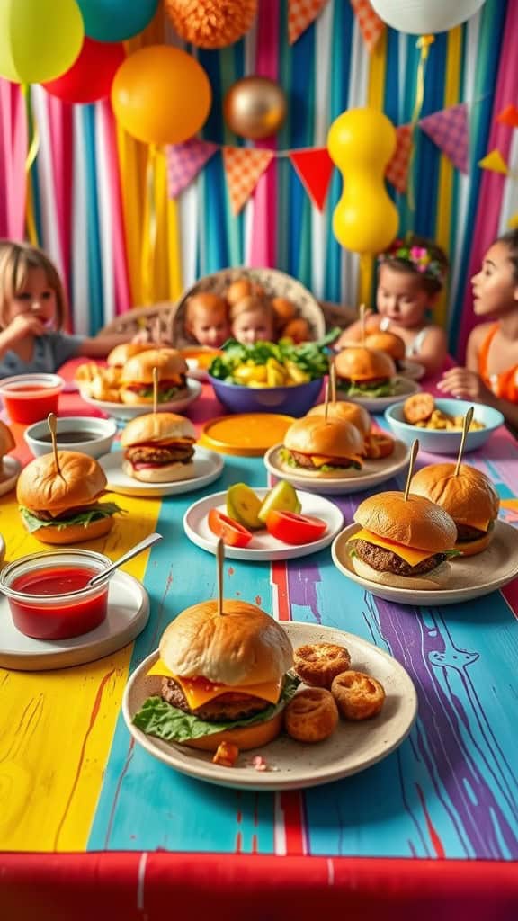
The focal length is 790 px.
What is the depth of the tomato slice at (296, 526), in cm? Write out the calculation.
Edges: (266, 522), (326, 534)
Real span ≈ 13.0 cm
Span in pixels = √((326 - 266)² + (534 - 522)²) = 61 px
Depth = focal length × real span / span in pixels = 790 × 13.0 / 61 = 168.4 cm
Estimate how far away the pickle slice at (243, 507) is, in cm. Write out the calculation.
Edges: (245, 484), (246, 528)
Real span ≈ 9.6 cm
Span in pixels = √((246 - 245)² + (528 - 484)²) = 44 px
Depth = focal length × real span / span in pixels = 790 × 9.6 / 44 = 172.4 cm
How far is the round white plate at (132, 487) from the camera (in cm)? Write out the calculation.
Edges: (105, 475), (223, 470)
Real span ≈ 30.1 cm
Span in pixels = √((223 - 105)² + (475 - 470)²) = 118 px
Depth = focal length × real span / span in pixels = 790 × 30.1 / 118 = 201.5 cm
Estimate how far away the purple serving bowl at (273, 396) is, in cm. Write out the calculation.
Edges: (211, 386), (322, 389)
Real span ≈ 34.9 cm
Span in pixels = √((322 - 211)² + (389 - 386)²) = 111 px
Depth = focal length × real span / span in pixels = 790 × 34.9 / 111 = 248.4 cm
